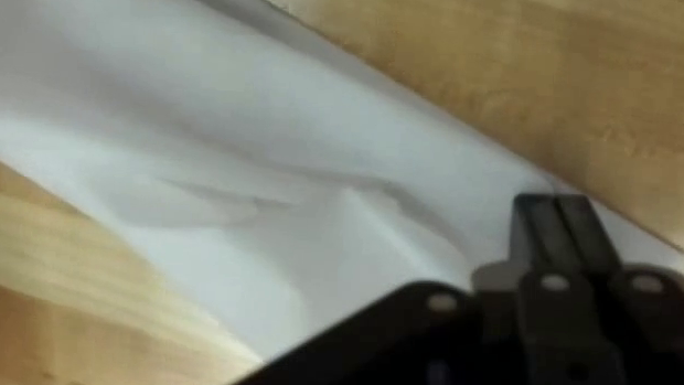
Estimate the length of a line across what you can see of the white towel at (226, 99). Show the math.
Real span ≈ 6.8 cm
Edges: (135, 248), (280, 11)
Span in the image = √((280 − 135)² + (248 − 11)²) = 278 px
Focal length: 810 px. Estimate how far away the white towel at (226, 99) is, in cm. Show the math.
Distance = focal length × real span / span in the image = 810 × 6.8 / 278 = 19.8 cm
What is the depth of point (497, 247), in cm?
18.1
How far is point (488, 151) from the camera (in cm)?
17.7
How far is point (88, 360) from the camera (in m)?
0.216
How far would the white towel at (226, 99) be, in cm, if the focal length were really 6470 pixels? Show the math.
Distance = focal length × real span / span in the image = 6470 × 6.8 / 278 = 158.3 cm
